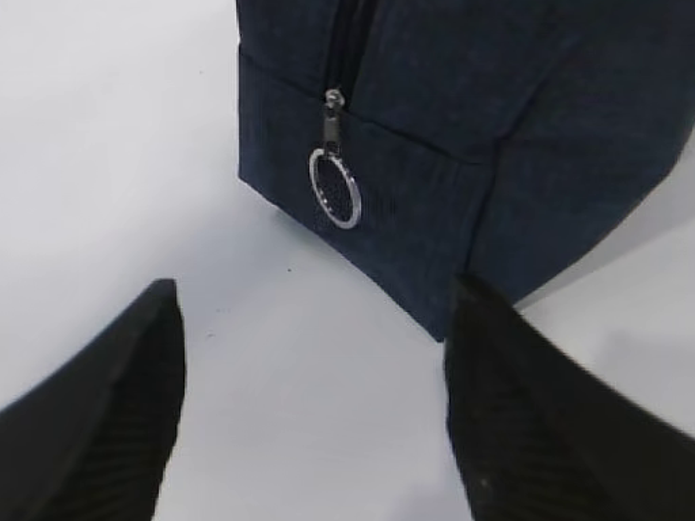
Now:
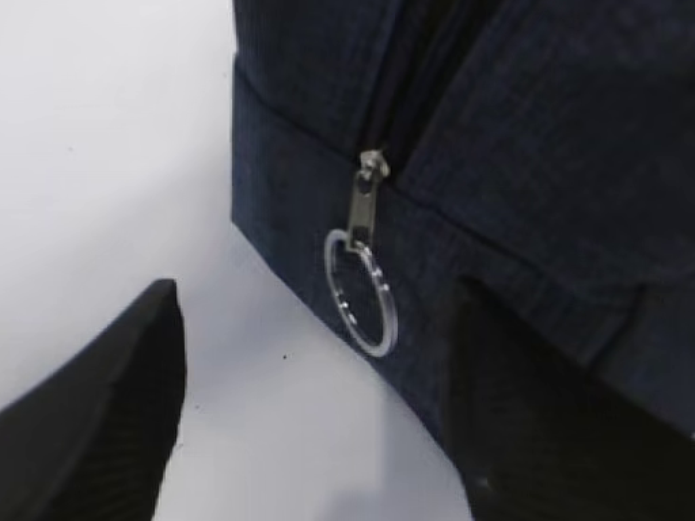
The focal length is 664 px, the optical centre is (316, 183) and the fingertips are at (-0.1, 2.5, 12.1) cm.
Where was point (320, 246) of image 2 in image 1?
[306, 164]
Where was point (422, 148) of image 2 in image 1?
[360, 80]
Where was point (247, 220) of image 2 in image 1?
[252, 166]
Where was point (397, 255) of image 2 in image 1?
[356, 158]
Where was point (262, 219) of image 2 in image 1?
[264, 158]
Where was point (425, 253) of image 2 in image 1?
[373, 152]
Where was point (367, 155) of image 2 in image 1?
[329, 92]
